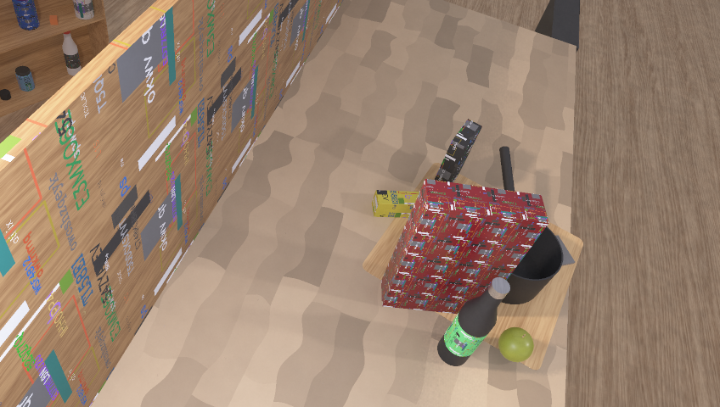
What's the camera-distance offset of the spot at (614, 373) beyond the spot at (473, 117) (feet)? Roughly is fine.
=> 2 ft
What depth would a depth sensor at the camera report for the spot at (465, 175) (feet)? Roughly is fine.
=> 5 ft
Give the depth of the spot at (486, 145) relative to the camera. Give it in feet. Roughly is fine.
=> 5 ft
